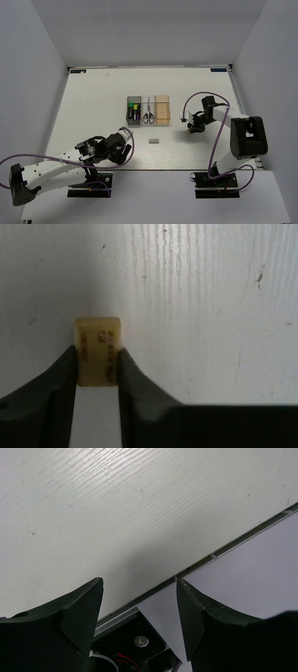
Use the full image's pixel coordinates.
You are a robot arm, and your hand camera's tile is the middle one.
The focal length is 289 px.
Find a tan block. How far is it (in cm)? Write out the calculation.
Position in the image: (97, 349)
Edge pixels: (97, 318), (97, 386)
Span in pixels = 386 - 318 = 68 px
Physical span ≈ 3.3 cm
Depth = focal length × physical span / span in pixels = 289 × 3.3 / 68 = 14.0 cm
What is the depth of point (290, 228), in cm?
13.5
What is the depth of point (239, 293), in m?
0.143
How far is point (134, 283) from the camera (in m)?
0.140
